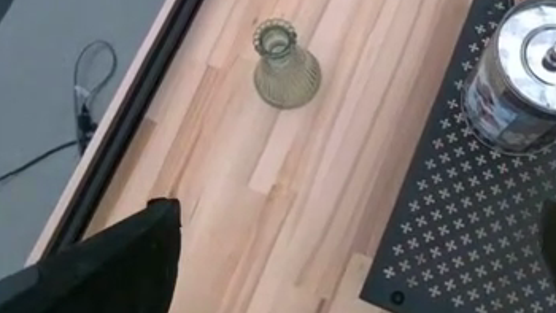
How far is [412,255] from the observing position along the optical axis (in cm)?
34.4

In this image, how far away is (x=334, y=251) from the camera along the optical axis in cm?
48.7

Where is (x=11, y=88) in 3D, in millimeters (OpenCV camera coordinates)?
(-781, -203, 1573)

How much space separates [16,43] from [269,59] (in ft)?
4.63

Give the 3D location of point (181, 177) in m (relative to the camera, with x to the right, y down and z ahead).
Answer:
(-0.095, 0.020, 0.528)

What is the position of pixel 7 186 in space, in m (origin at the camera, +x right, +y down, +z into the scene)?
(-0.751, 0.083, 1.498)

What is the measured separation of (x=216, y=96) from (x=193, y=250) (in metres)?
0.16

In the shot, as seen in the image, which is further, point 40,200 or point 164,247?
point 40,200

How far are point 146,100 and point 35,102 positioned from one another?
1153 millimetres

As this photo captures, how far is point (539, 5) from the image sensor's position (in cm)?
28.4

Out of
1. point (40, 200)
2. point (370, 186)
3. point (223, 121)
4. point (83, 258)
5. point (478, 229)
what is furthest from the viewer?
point (40, 200)

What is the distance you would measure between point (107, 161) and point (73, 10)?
1256 millimetres

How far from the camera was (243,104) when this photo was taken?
537 mm

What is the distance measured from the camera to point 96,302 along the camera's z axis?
0.246 ft

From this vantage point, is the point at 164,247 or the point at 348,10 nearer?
the point at 164,247

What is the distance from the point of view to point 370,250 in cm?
48.2

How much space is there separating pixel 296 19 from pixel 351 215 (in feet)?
0.72

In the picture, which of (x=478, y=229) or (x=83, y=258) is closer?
(x=83, y=258)

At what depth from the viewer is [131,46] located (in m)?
1.55

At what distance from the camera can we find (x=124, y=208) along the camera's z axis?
529 millimetres

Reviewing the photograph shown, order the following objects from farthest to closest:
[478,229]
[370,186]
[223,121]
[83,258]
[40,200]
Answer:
[40,200] → [223,121] → [370,186] → [478,229] → [83,258]

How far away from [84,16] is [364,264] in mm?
1404

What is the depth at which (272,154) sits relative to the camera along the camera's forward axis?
0.52m
